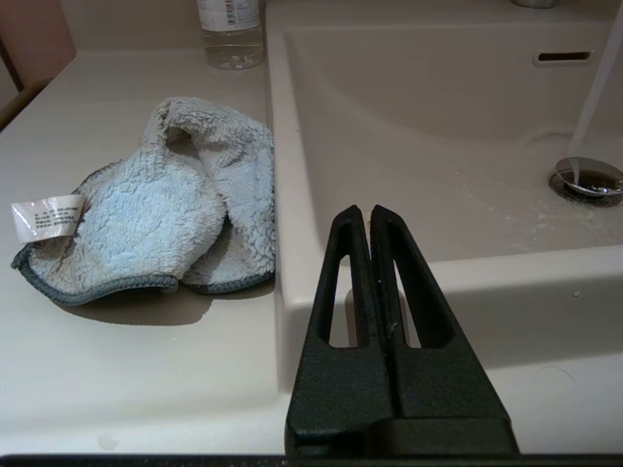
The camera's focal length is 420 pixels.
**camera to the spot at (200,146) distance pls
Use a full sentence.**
Relative to the camera, the spot at (200,146) sits at a depth of 21.9 cm.

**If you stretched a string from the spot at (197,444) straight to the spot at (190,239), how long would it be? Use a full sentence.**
The distance separating the spot at (197,444) and the spot at (190,239) is roughly 8.6 cm.

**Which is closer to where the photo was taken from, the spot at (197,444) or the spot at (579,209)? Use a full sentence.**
Depth-wise, of the spot at (197,444) and the spot at (579,209), the nearer is the spot at (197,444).

